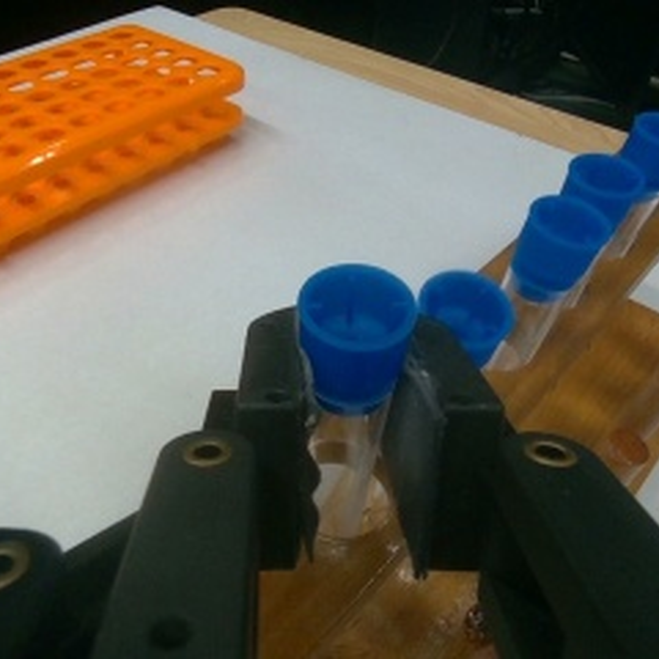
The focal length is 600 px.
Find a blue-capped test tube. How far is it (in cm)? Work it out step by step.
Position in the image: (355, 303)
Opposite edges: (356, 264), (356, 534)
Apparent size = 534 − 264 = 270 px
Physical size ≈ 4.3 cm
Distance = focal length × physical size / apparent size = 600 × 4.3 / 270 = 9.6 cm
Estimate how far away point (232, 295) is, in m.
0.29
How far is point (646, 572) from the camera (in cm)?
5.1
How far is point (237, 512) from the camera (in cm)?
6.1
